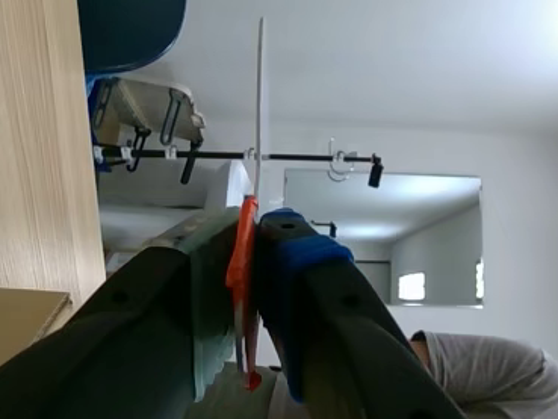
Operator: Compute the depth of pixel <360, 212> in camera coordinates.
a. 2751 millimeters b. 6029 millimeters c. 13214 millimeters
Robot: a
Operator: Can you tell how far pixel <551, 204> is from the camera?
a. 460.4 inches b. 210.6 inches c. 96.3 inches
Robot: c
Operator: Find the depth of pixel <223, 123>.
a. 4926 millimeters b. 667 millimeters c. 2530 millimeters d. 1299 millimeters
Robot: c
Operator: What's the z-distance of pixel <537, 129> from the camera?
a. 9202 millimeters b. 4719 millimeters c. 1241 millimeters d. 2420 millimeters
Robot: d
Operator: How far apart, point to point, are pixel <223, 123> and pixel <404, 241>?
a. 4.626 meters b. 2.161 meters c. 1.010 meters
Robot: c
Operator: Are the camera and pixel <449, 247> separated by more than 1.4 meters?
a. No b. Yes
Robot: b
